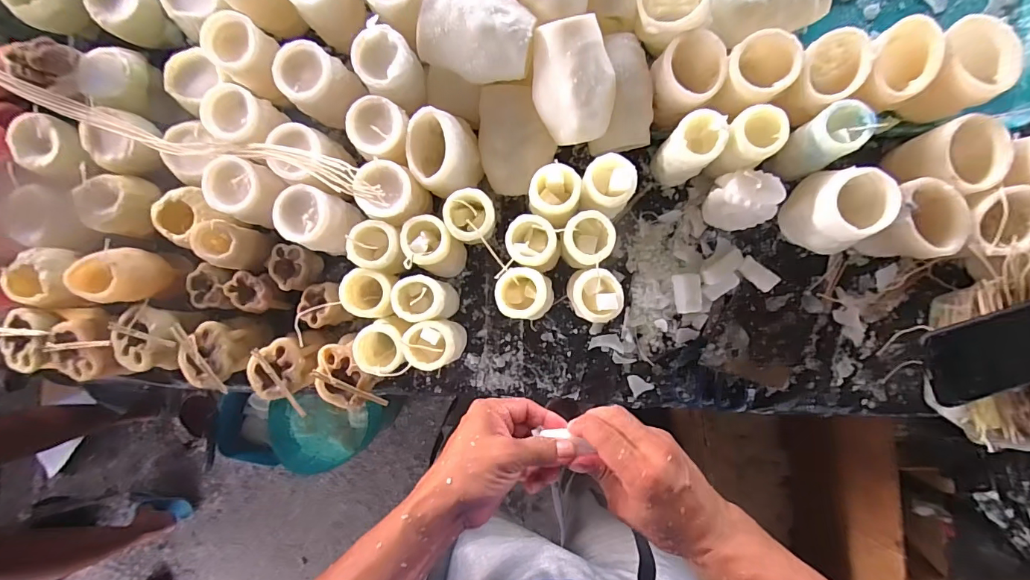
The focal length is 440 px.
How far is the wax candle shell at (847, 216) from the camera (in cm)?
45.0
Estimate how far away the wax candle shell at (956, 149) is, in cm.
45.5
